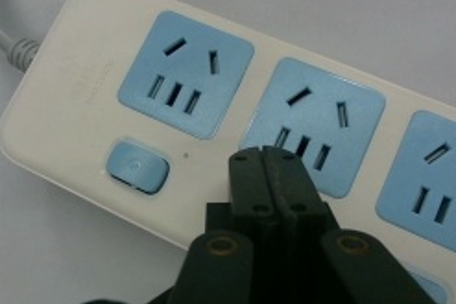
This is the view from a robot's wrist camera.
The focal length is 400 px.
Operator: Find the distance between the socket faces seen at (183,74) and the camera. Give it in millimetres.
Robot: 124
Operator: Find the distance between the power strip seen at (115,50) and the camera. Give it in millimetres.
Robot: 128
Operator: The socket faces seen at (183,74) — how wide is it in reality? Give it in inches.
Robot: 1.3
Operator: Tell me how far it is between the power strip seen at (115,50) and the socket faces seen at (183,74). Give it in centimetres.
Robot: 2.4
